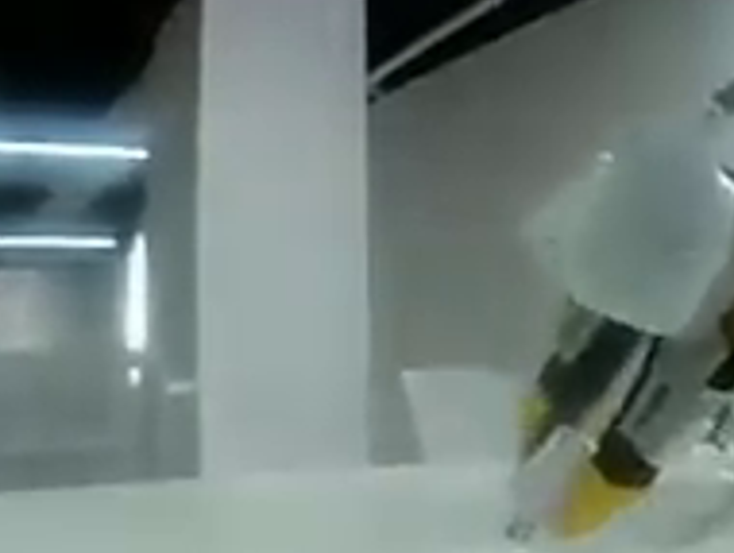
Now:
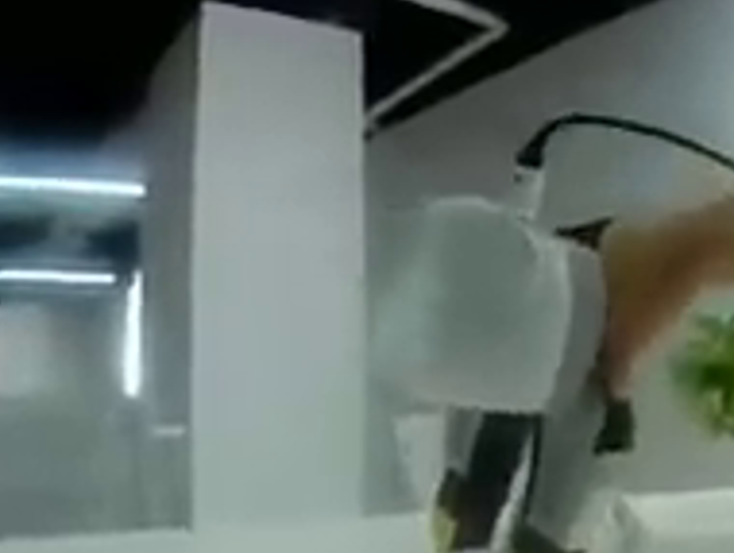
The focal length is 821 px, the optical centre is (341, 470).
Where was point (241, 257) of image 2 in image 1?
[245, 219]
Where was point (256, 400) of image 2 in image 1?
[260, 361]
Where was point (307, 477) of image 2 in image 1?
[311, 438]
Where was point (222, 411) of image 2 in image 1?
[226, 373]
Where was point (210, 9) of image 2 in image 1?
out of view
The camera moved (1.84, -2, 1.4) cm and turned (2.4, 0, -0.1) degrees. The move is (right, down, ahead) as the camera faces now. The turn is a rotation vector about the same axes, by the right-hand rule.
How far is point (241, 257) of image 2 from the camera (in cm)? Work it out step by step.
In image 1: (245, 219)
Lens distortion: too large to triangulate
Depth by eye ≈ 317.6 cm
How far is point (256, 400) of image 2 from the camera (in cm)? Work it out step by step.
In image 1: (260, 361)
Lens distortion: small
With the camera's turn undone = (260, 361) rotated by (-2.4, 0, 0.1) degrees = (261, 396)
Shift in x = 261 - 256 = 5 px, too small to triangulate
Depth by eye ≈ 326.0 cm
